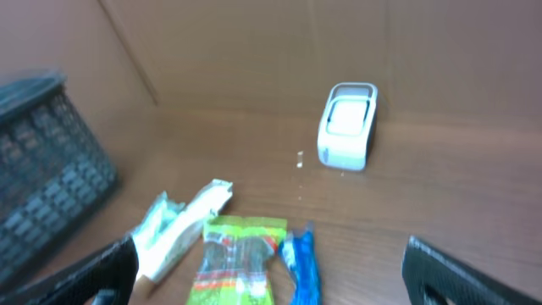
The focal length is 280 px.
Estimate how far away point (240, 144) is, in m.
0.678
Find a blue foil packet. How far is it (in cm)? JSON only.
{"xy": [296, 248], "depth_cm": 37.7}
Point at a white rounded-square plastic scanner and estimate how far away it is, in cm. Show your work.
Pixel: (349, 117)
Edge pixels: (321, 119), (374, 129)
Apparent size = sqrt((374 - 321)**2 + (129 - 119)**2) = 54 px
Real size ~ 9.9 cm
Depth = focal length * real size / apparent size = 280 * 9.9 / 54 = 51.3 cm
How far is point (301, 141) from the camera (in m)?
0.620
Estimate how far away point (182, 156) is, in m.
0.708
